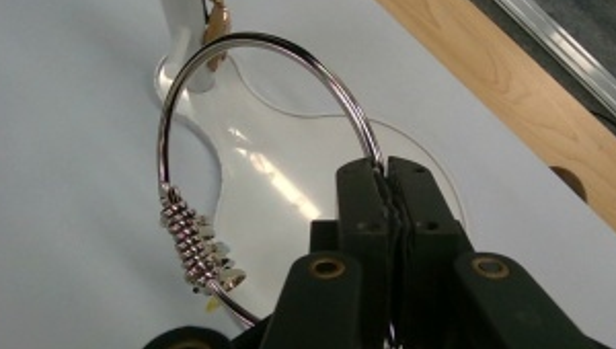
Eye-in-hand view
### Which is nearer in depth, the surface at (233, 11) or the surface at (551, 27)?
The surface at (233, 11).

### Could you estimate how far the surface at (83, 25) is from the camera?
0.323 m.

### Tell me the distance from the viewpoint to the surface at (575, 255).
0.314 m.

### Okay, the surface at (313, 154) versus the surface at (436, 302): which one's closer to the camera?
The surface at (436, 302).

